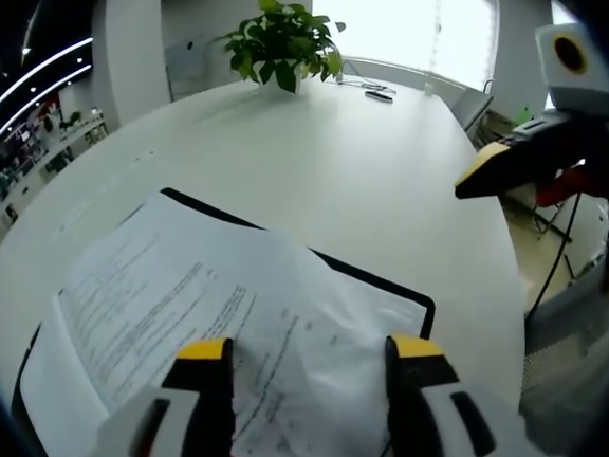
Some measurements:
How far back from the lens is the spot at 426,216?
About 21.4 centimetres

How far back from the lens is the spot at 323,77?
About 63.7 centimetres

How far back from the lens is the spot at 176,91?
About 240.3 centimetres

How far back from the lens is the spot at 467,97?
About 65.2 centimetres

